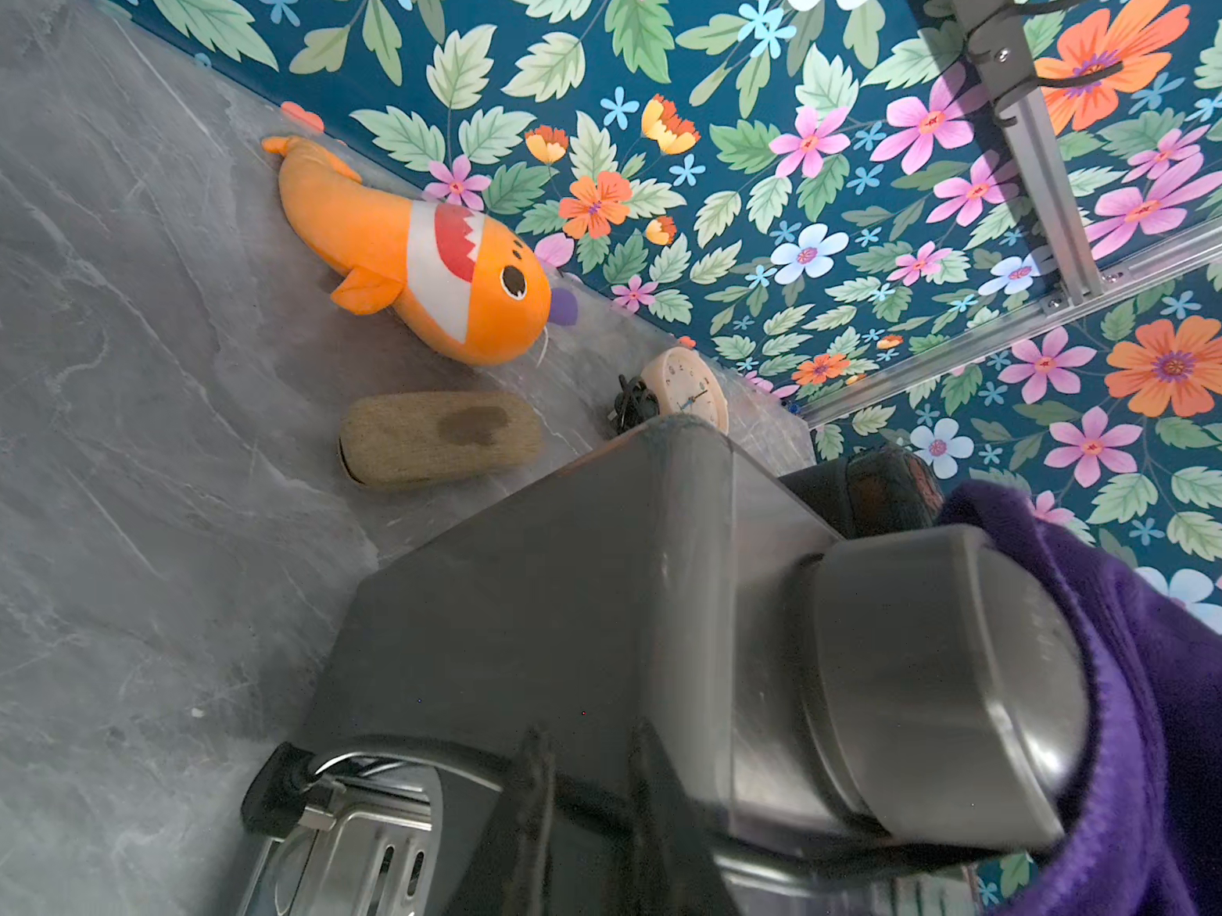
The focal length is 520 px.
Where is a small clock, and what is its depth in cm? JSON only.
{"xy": [680, 380], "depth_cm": 62.3}
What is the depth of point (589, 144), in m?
0.485
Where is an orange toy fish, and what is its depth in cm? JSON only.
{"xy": [430, 259], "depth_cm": 35.8}
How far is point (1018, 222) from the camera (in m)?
0.610
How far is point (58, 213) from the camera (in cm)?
29.2
